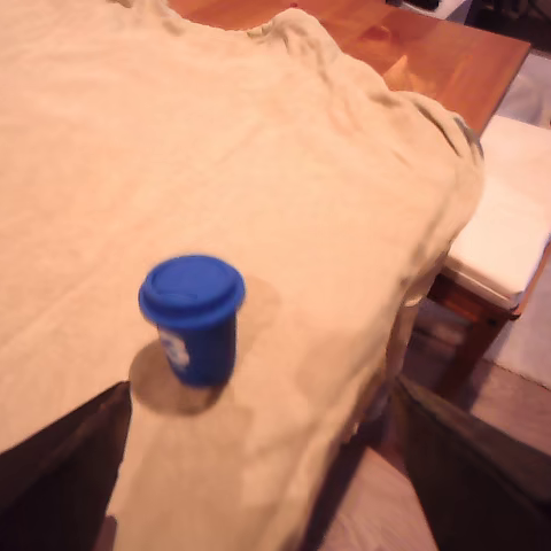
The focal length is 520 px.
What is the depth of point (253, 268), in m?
0.236
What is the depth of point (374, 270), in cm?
24.1
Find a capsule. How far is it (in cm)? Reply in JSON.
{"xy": [192, 317], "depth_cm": 16.1}
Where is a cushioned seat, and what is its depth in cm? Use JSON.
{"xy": [515, 207], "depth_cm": 71.7}
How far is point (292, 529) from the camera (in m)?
0.166
